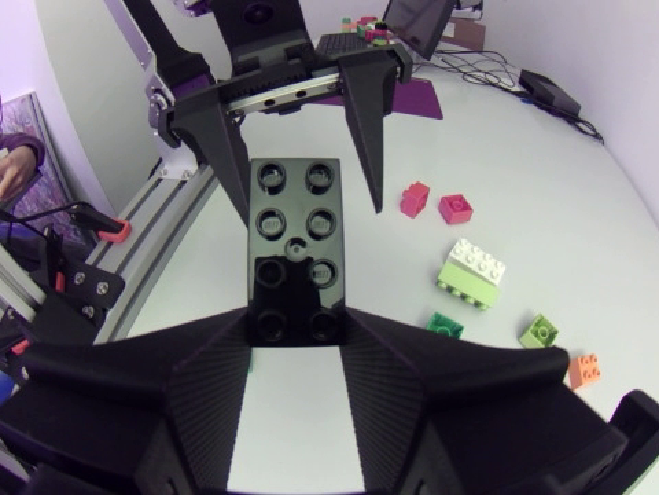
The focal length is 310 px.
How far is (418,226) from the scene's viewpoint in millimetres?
365

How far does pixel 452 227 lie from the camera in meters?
0.365

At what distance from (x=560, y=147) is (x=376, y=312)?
1.985 feet

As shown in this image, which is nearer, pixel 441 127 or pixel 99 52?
pixel 441 127

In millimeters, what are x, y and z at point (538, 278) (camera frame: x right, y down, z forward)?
(253, 40, 315)

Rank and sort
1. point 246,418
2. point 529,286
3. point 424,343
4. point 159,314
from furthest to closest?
point 529,286, point 159,314, point 246,418, point 424,343

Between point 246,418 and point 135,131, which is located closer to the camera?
point 246,418

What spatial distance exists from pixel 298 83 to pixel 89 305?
0.862ft

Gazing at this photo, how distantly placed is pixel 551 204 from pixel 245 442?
51.2 centimetres

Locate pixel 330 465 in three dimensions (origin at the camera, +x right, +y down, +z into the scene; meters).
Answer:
(0.005, 0.168, 0.199)

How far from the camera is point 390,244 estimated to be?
346mm

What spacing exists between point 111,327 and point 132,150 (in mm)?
1335

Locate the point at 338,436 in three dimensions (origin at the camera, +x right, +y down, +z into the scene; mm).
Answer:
(10, 149, 215)

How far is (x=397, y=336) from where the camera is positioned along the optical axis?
0.229 feet

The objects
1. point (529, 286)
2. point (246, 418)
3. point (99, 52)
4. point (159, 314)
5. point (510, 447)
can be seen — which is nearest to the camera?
point (510, 447)

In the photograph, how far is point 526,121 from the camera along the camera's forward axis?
60.5 centimetres

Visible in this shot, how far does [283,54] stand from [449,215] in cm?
27.9

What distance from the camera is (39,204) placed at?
1055mm

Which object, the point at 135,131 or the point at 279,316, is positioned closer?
the point at 279,316

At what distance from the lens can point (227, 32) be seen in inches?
5.23

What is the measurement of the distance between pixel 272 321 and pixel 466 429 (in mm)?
76

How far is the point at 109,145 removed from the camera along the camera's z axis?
3.496 feet

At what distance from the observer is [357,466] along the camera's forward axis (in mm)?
198
